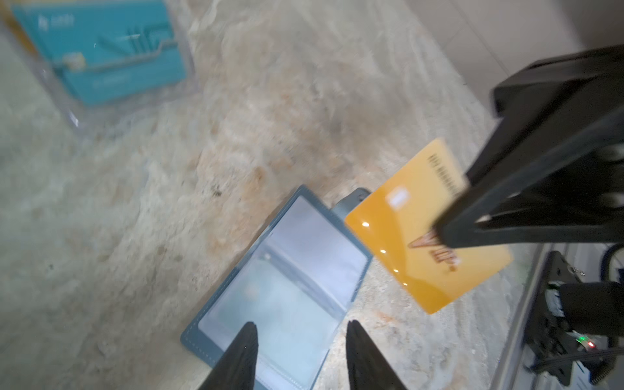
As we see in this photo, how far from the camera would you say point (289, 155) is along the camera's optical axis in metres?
0.24

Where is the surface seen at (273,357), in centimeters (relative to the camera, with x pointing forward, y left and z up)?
(16.5, 2.1, -10.6)

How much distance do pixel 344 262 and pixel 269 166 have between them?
11.9 cm

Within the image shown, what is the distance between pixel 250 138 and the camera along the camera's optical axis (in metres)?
0.23

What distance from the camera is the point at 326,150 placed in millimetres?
265

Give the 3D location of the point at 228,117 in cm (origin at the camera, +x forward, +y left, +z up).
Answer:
(22.8, 7.6, 8.8)

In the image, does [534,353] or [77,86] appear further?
[534,353]

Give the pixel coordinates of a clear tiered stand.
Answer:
(133, 62)

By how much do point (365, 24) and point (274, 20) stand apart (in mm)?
197

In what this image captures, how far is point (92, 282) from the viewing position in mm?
147

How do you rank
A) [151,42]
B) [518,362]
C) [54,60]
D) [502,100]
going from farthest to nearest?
[518,362], [151,42], [54,60], [502,100]

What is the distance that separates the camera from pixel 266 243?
0.19 metres

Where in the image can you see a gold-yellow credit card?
(405, 249)

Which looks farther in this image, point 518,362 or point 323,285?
point 518,362

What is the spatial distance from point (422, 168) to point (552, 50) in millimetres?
614

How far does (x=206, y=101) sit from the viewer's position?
22.4 centimetres

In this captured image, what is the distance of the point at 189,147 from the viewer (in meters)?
0.20

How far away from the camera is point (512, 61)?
47.3cm

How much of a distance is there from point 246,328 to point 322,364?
0.13 m
